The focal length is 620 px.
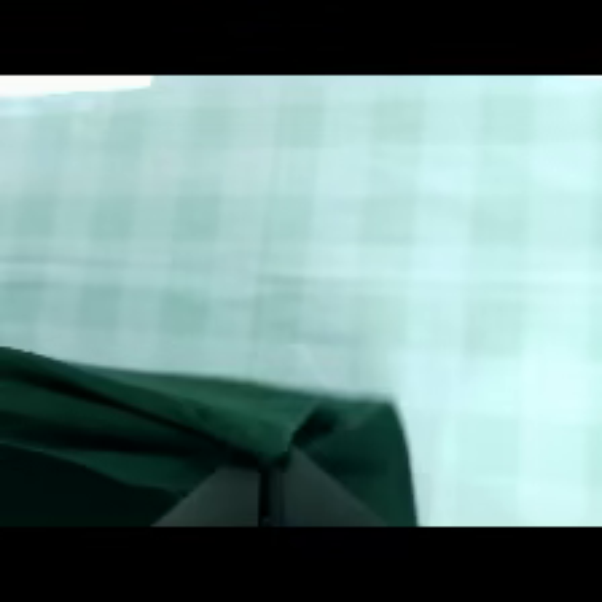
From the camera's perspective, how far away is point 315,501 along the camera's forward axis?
0.143 metres

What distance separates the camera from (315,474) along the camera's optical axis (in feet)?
0.531

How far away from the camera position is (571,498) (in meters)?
0.395

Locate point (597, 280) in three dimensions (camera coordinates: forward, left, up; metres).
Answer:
(0.411, -0.223, 0.036)

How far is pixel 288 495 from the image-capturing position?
154 mm

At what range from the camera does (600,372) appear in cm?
40.5

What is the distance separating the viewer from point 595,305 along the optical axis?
41.0 cm

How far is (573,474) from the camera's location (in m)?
0.397

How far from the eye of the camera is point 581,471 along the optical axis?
1.298ft

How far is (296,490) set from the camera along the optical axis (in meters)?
0.151
